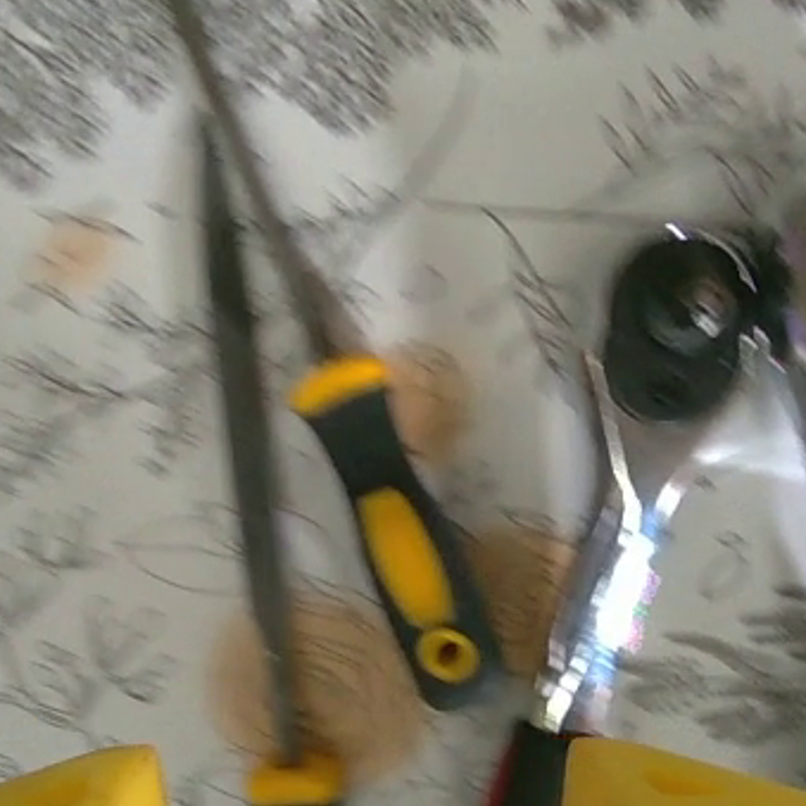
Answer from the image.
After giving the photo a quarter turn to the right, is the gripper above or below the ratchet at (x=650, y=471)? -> Above.
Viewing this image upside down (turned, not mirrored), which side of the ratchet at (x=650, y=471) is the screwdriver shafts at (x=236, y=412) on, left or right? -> Right.
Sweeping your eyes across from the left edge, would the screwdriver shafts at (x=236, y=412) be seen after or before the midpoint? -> Before.
